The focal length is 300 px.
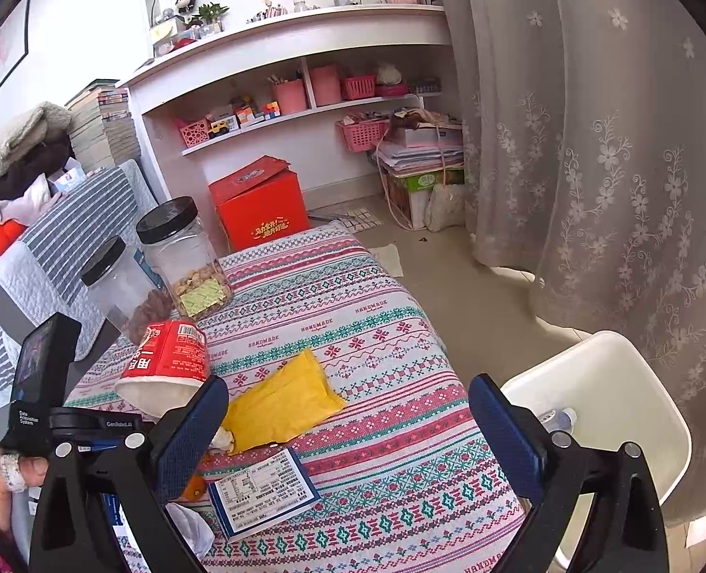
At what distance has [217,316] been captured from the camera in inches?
15.97

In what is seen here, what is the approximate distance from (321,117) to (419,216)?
569 mm

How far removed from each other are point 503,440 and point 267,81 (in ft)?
3.86

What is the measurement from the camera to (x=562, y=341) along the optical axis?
21.86 inches

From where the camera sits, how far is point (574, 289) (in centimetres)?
47.7

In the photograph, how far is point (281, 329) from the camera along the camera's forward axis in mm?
369

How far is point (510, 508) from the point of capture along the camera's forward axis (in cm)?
16.5

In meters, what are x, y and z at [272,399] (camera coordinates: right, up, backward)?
(-0.079, -0.112, -0.271)

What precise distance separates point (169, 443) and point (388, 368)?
0.836 ft

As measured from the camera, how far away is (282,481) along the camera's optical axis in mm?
204

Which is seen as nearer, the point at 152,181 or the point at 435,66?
the point at 435,66

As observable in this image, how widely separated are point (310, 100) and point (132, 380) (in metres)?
0.96

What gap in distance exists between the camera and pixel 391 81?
2.736 feet

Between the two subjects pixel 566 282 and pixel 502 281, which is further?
pixel 502 281

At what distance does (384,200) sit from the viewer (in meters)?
1.23

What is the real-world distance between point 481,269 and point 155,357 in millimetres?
796

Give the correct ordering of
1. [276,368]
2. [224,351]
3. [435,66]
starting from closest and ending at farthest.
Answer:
[276,368] < [224,351] < [435,66]

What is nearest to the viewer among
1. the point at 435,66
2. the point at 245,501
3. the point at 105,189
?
the point at 245,501

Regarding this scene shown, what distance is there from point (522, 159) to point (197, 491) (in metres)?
0.79

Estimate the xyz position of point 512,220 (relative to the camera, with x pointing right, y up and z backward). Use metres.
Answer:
(0.391, 0.165, -0.639)

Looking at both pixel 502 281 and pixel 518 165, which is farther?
pixel 502 281

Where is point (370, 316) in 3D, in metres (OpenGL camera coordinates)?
(0.022, -0.037, -0.358)

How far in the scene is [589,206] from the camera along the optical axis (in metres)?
0.37
